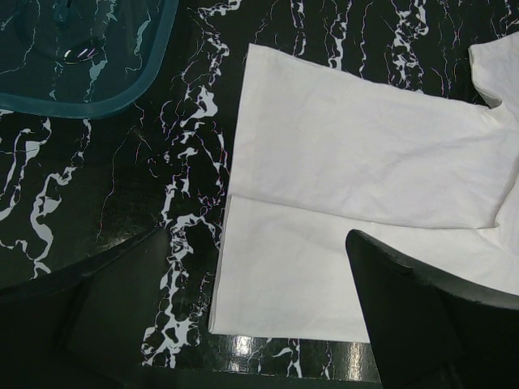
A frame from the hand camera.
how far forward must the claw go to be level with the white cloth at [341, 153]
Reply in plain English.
0.222 meters from the fingertips.
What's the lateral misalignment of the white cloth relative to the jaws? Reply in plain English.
Roughly 0.103 meters to the right for the white cloth.
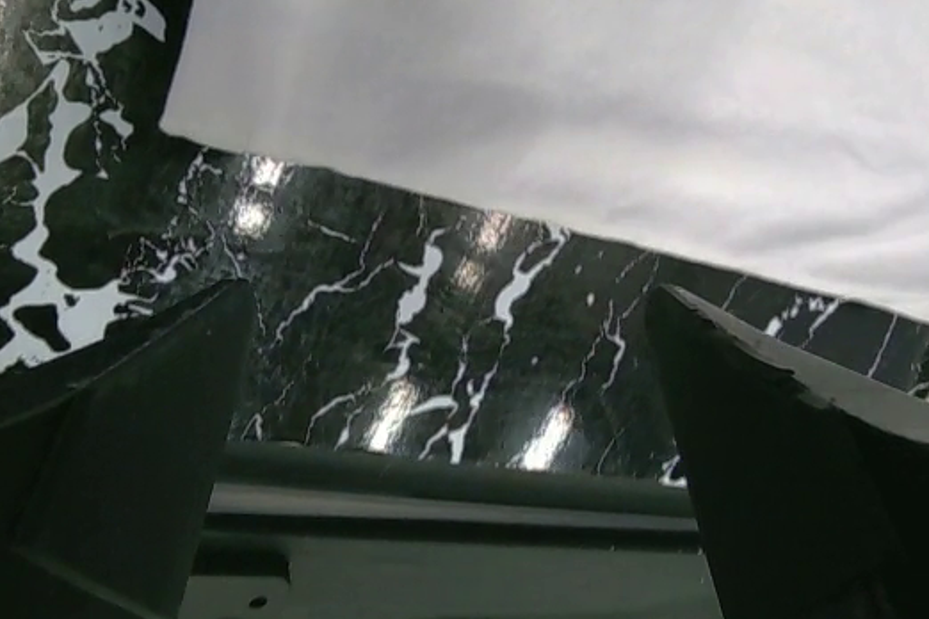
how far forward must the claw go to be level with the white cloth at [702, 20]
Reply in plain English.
0.088 meters from the fingertips.
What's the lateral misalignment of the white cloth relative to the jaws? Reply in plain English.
Roughly 0.071 meters to the right for the white cloth.
